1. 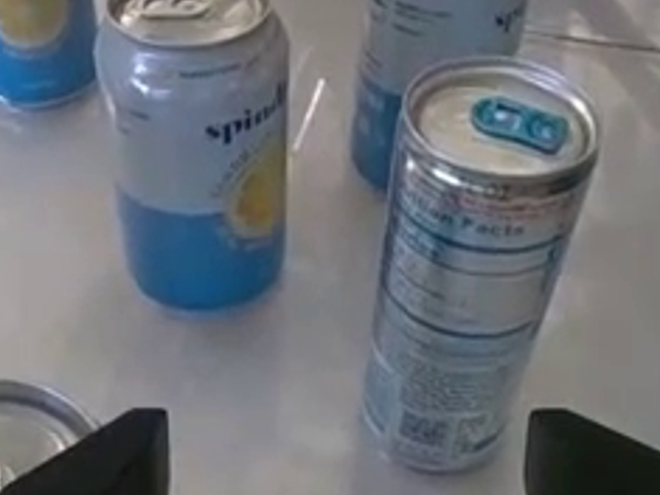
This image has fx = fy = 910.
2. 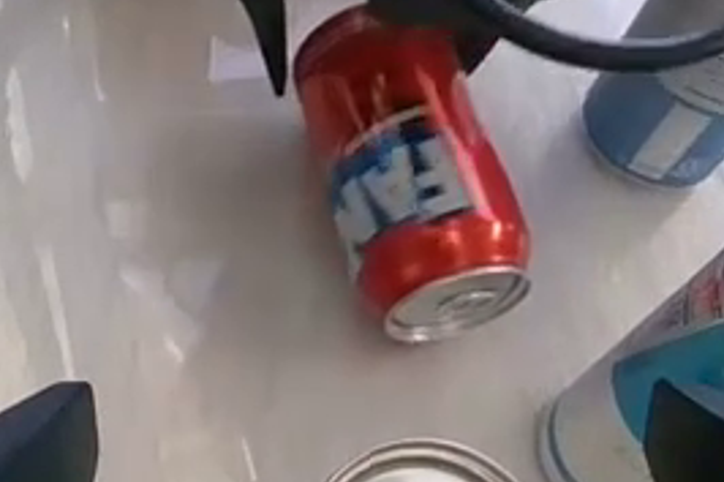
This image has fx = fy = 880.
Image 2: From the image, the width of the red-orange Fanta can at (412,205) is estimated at 5.8 centimetres.
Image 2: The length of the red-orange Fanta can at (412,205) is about 12.3 centimetres.
